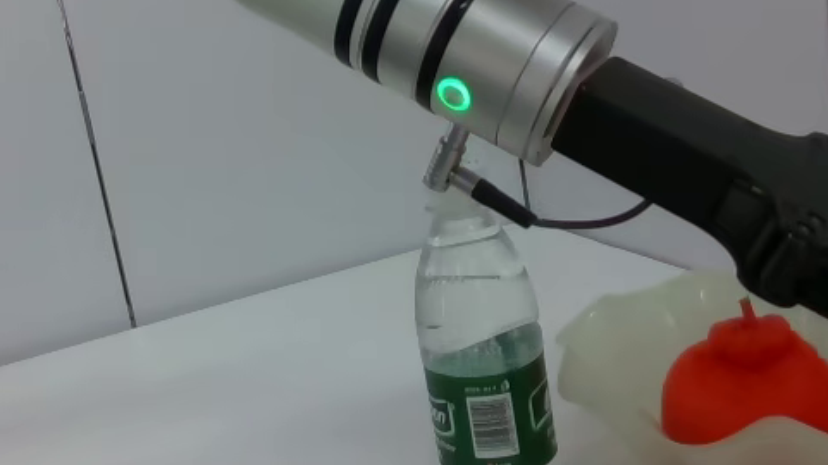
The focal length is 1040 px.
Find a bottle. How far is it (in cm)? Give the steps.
Location: (481, 336)
Edge pixels: (425, 368), (542, 349)
Span in pixels = sqrt((542 - 425)^2 + (368 - 349)^2) = 119 px
Real span ≈ 5.7 cm
Depth = focal length * real span / span in pixels = 1040 * 5.7 / 119 = 49.8 cm
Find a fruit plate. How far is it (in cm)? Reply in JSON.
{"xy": [622, 347], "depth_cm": 60.7}
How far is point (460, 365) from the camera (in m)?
0.50
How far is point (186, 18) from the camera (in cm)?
91.2
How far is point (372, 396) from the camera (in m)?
0.69
